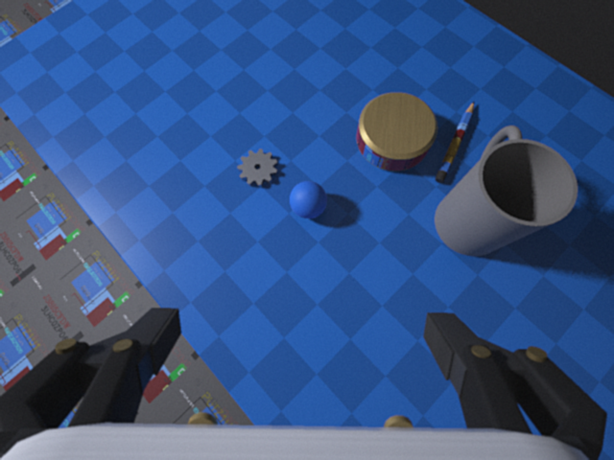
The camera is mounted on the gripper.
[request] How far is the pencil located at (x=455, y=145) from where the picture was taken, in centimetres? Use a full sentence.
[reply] The camera is separated from the pencil located at (x=455, y=145) by 37.7 centimeters.
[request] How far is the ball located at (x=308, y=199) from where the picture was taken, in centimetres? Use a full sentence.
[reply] The camera is separated from the ball located at (x=308, y=199) by 33.3 centimeters.
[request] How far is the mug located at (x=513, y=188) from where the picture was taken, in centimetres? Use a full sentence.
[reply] The camera is separated from the mug located at (x=513, y=188) by 32.4 centimeters.
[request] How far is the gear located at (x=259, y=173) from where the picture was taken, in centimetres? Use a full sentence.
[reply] The camera is separated from the gear located at (x=259, y=173) by 37.8 centimeters.
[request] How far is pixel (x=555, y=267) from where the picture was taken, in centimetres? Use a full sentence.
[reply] The camera is separated from pixel (x=555, y=267) by 34.2 centimeters.
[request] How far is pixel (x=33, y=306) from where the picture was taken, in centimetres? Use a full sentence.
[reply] The camera is separated from pixel (x=33, y=306) by 114.8 centimeters.
